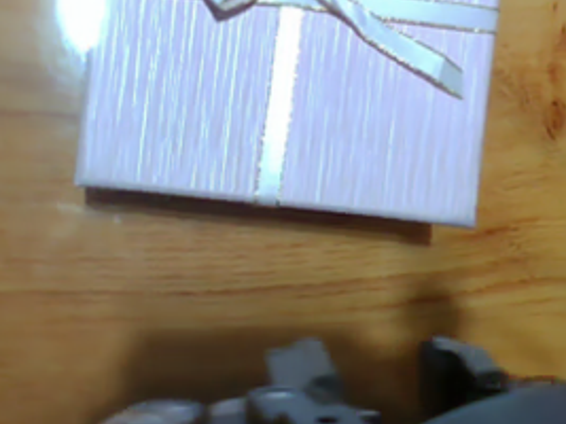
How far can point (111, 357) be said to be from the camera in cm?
42.6

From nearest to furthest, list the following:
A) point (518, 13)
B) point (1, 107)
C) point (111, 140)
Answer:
1. point (111, 140)
2. point (1, 107)
3. point (518, 13)

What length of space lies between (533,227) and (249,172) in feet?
0.517

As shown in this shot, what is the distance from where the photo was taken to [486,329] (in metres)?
0.447

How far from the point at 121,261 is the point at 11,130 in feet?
0.249

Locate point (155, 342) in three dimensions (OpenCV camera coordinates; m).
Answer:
(-0.057, 0.058, 0.428)

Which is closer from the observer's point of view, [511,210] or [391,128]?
[391,128]

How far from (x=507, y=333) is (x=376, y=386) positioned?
64 mm

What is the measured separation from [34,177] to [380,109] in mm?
159

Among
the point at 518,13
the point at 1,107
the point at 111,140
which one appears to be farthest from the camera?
the point at 518,13

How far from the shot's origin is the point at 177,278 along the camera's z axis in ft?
1.402

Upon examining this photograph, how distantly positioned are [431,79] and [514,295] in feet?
0.444

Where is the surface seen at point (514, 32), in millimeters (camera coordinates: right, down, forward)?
(104, -81, 439)

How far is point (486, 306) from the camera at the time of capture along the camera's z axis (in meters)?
0.446

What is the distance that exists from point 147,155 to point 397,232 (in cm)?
13.9

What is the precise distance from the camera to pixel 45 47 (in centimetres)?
41.2

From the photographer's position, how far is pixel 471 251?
17.46 inches

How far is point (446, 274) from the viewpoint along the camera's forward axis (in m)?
0.443

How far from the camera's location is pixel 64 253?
42.0cm

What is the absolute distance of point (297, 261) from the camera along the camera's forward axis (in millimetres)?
434

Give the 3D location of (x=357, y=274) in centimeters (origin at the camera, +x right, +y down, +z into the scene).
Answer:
(3.3, 2.8, 43.8)

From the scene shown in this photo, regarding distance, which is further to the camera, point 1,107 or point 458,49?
point 1,107

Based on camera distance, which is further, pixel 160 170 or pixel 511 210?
pixel 511 210
